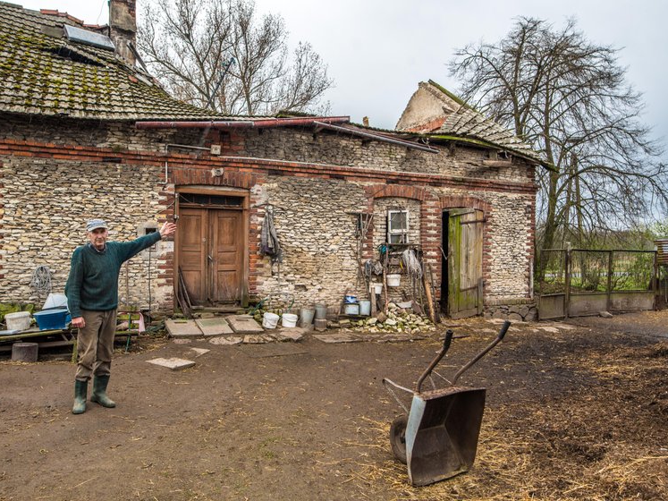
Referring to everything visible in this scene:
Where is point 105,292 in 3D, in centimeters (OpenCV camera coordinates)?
(-238, 43, 474)

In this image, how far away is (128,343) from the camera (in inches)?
291

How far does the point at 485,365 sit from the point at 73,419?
5662mm

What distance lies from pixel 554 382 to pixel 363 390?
267 centimetres

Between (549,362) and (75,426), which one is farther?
(549,362)

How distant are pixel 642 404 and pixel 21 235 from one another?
948 cm

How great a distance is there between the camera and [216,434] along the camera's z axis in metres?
4.36

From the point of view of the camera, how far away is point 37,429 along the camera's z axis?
426 cm

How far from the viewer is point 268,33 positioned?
20.6m

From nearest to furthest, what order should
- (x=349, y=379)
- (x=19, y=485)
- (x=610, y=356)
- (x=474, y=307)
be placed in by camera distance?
1. (x=19, y=485)
2. (x=349, y=379)
3. (x=610, y=356)
4. (x=474, y=307)

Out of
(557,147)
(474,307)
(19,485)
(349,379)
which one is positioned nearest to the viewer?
(19,485)

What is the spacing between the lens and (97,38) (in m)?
10.6

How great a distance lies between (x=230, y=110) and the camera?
19.7 metres

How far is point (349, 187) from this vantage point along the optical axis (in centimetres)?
1035

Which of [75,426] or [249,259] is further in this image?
[249,259]

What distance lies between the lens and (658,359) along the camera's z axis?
7.14 m

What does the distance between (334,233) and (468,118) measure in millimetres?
5831

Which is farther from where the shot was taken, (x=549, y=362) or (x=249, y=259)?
(x=249, y=259)

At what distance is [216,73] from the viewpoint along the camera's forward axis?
767 inches

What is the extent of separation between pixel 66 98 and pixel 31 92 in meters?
0.53

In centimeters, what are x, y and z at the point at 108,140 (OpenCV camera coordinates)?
(-413, -203, 838)

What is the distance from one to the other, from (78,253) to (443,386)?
15.0ft

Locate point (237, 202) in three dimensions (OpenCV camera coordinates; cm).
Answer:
(-204, -101, 969)
